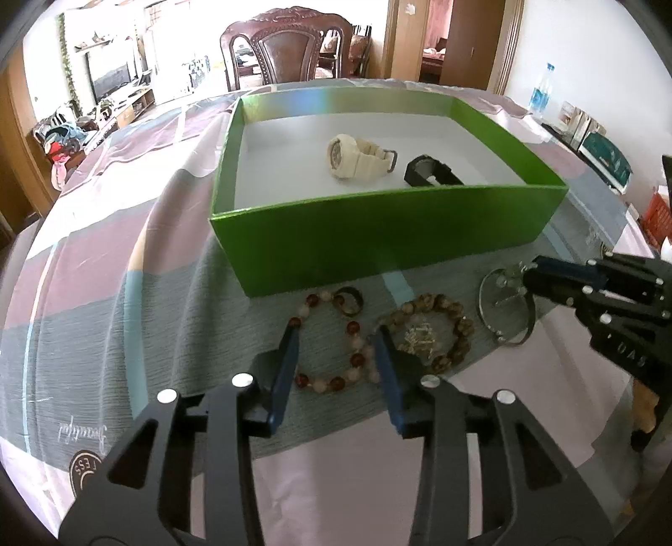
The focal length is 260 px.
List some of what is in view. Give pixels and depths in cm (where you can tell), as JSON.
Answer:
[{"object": "silver bangle", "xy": [504, 311]}, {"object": "water bottle", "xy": [542, 87]}, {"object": "brown bead bracelet", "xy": [458, 329]}, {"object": "dark ring", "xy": [349, 300]}, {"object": "black watch", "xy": [432, 172], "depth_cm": 24.0}, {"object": "gold ornament", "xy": [420, 336], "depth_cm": 14.5}]

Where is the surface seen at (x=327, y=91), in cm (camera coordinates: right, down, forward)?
(-1.1, -19.7, 24.1)

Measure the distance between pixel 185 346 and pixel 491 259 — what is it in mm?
237

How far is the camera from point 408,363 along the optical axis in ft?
0.29

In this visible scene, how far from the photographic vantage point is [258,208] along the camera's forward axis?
11.1cm

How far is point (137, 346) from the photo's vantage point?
0.435 ft

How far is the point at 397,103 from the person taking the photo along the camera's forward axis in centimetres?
26.7

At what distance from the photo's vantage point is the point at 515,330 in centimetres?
15.7

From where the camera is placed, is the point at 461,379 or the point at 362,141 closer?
the point at 461,379

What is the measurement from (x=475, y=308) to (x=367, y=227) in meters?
0.10

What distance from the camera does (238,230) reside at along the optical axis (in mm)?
116

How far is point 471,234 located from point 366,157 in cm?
11.2

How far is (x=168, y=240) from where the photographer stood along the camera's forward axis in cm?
19.0

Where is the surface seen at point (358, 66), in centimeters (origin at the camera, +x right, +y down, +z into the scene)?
(19.5, -191.7, 191.8)

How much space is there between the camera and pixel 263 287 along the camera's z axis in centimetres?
15.9

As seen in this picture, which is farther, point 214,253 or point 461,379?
point 214,253

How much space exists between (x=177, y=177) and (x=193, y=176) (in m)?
0.02

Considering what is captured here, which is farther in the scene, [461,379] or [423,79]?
[423,79]
